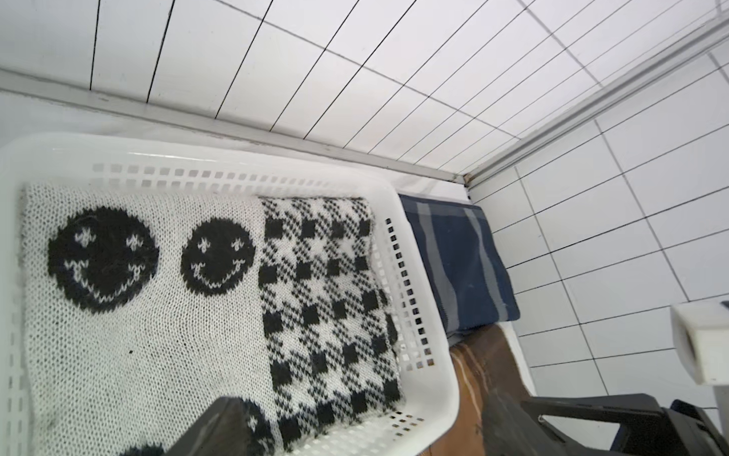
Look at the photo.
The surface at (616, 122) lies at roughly 61.7 centimetres from the camera.
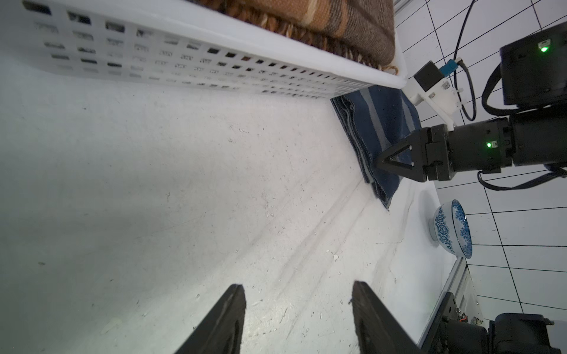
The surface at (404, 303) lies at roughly 33.8 centimetres from the camera.
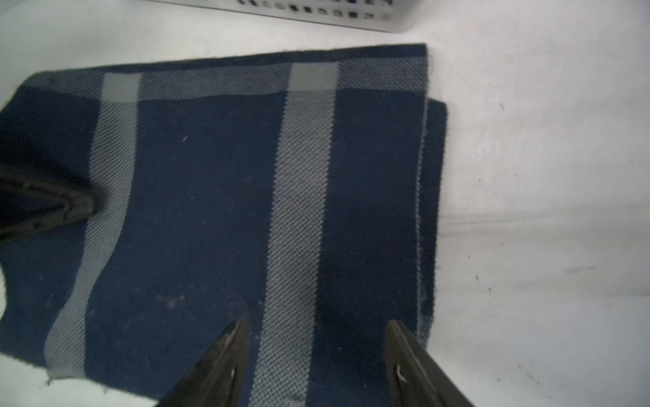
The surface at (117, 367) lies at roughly 14.1 centimetres from the camera.
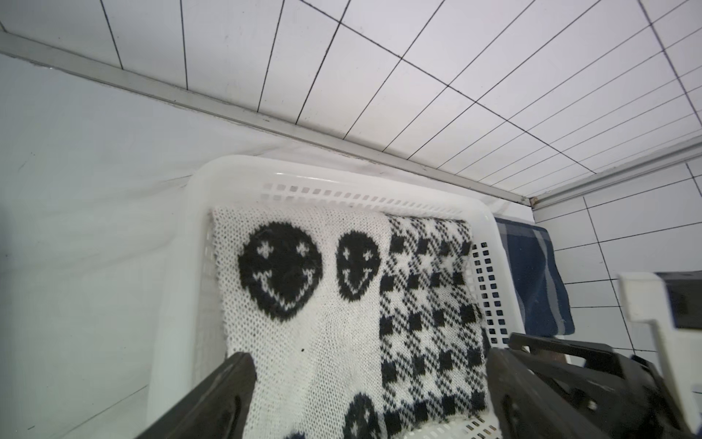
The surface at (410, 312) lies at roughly 27.8 centimetres from the camera.
